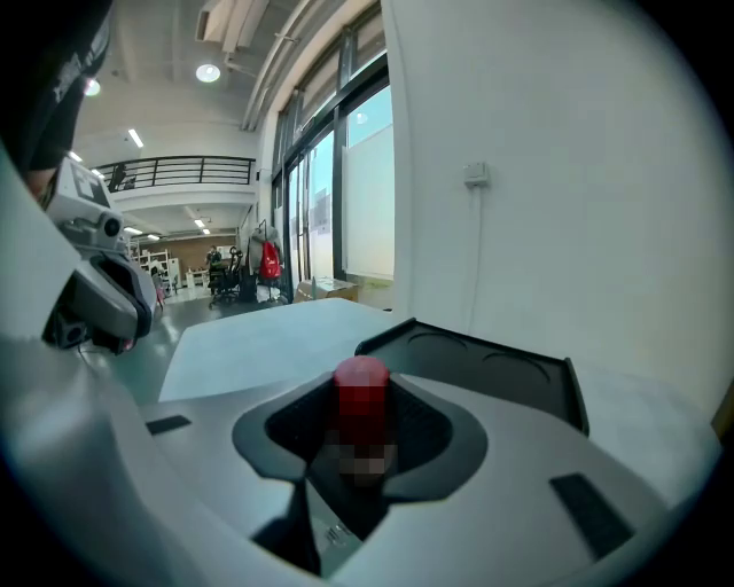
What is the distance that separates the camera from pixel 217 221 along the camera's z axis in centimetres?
380.9

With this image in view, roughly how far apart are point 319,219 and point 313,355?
1.91 meters

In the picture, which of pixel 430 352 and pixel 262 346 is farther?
pixel 262 346

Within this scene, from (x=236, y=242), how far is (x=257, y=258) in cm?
269.6

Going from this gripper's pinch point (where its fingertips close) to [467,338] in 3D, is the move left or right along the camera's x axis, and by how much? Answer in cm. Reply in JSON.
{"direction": "right", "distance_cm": 15.6}

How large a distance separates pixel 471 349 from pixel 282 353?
338 millimetres

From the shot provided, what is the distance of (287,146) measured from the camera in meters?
2.44

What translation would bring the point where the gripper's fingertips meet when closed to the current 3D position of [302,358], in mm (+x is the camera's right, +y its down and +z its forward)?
(-116, 78, 206)

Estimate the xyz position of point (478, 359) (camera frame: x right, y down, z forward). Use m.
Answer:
(0.138, 0.084, 0.182)

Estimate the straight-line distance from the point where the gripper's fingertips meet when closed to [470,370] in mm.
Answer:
141

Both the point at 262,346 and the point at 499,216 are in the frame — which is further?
the point at 499,216

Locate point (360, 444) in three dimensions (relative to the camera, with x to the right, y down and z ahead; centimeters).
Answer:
(-0.3, 9.0, 8.2)

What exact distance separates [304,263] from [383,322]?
6.782ft

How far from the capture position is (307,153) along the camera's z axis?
1.93 meters

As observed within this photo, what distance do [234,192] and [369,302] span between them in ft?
15.16

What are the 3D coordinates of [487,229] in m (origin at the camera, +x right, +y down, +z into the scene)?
(0.420, -0.210, 0.506)

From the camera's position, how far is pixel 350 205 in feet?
4.97

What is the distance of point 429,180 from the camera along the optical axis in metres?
0.62

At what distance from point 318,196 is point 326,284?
4.061ft

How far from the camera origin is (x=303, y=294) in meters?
1.32

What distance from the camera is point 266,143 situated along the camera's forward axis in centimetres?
286.2

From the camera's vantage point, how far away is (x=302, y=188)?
210.2 centimetres

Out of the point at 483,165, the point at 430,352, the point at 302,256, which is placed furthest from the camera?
the point at 302,256

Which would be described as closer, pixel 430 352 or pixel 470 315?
pixel 430 352

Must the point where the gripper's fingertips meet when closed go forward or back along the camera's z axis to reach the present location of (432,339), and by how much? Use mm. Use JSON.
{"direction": "forward", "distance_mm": 132}

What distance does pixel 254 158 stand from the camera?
351.6 cm

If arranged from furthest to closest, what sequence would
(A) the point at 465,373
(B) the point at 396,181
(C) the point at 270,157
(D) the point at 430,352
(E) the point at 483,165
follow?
(C) the point at 270,157 > (B) the point at 396,181 > (E) the point at 483,165 > (D) the point at 430,352 > (A) the point at 465,373
